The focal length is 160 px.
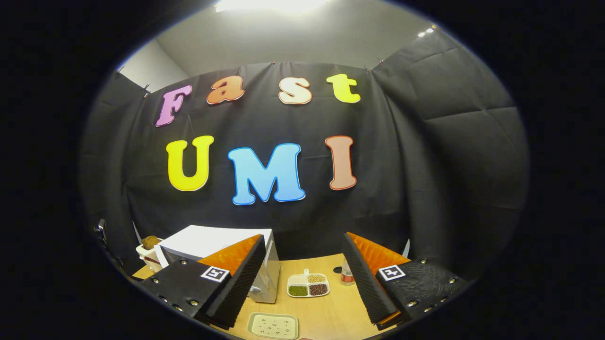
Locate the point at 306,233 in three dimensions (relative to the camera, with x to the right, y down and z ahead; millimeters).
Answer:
(15, 341, 707)

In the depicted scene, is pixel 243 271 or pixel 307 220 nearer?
pixel 243 271

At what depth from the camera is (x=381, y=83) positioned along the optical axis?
2.282ft

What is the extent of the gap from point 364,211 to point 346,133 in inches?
18.89

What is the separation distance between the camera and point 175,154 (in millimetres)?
590

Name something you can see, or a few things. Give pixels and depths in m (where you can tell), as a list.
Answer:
- divided plate (308, 285): 0.431 m
- pale tray (273, 325)

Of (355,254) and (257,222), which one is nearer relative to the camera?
(355,254)

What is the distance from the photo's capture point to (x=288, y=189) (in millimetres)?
702

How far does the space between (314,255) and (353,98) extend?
103.5 cm

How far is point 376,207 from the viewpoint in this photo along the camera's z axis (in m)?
0.726

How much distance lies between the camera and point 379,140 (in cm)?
72.7

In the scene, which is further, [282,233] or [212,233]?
[282,233]

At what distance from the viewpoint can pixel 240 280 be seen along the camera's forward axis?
0.224 feet

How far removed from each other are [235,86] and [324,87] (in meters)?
0.523

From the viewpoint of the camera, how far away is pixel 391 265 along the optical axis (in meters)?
0.073

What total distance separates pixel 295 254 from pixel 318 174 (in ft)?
1.620

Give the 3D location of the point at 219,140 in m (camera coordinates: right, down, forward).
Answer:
(-0.417, -0.188, 0.651)

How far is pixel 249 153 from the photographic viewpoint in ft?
2.228
